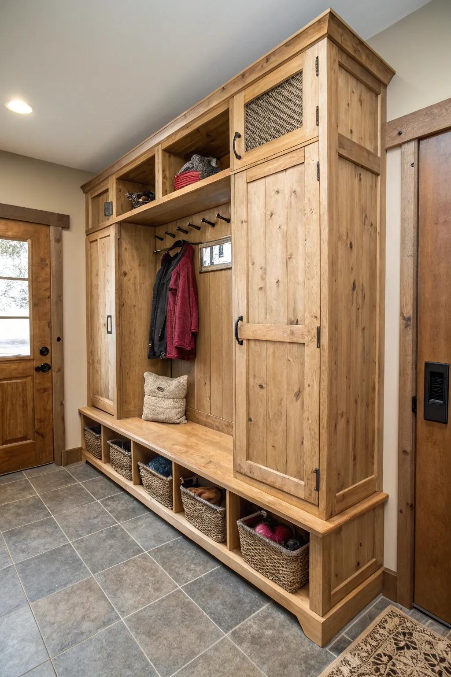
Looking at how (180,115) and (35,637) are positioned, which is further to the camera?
(180,115)

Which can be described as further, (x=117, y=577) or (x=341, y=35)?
(x=117, y=577)

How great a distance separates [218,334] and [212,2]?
6.18 feet

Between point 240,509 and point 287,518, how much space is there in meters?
0.51

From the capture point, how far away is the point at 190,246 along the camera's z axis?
306 centimetres

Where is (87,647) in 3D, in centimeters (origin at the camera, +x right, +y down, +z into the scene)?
(-59, 132, 165)

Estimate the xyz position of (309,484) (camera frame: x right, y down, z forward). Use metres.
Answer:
(0.37, 0.64, 1.69)

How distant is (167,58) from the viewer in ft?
6.88

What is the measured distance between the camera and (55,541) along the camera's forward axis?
8.00 ft

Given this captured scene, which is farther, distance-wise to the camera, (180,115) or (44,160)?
(44,160)

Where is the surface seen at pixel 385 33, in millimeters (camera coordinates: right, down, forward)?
(780, -1487, 1872)

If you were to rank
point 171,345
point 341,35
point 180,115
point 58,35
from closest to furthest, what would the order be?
1. point 341,35
2. point 58,35
3. point 180,115
4. point 171,345

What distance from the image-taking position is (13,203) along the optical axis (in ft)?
11.0

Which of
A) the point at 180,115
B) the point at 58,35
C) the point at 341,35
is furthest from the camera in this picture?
the point at 180,115

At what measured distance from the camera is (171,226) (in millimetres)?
3324

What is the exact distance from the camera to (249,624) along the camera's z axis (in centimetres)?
176

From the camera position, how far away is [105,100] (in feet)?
8.22

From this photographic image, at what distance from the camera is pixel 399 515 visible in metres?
1.89

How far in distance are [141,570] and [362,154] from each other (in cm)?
244

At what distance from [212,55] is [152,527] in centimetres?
288

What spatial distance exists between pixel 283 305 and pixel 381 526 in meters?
1.24

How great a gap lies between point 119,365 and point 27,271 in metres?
1.21

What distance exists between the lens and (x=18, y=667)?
1557 millimetres
